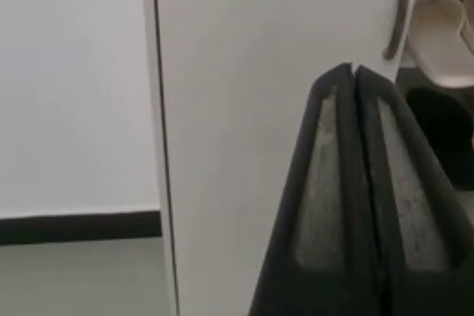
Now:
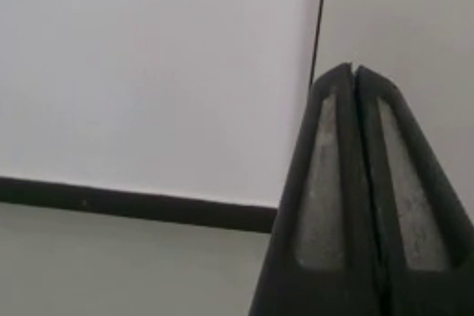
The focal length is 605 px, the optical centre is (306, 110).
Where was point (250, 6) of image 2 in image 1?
[99, 7]
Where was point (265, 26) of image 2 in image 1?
[118, 26]
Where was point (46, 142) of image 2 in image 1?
out of view
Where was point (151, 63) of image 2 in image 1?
[1, 80]
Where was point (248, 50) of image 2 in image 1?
[105, 53]
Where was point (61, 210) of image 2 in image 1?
out of view
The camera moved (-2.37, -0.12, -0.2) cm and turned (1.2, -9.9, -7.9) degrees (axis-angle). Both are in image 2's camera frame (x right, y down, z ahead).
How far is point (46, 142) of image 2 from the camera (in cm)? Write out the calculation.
Same point in image 1: out of view, so can't triangulate
Estimated depth ≈ 65.7 cm
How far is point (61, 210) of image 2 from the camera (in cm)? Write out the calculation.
Same point in image 1: out of view, so can't triangulate
Estimated depth ≈ 71.7 cm
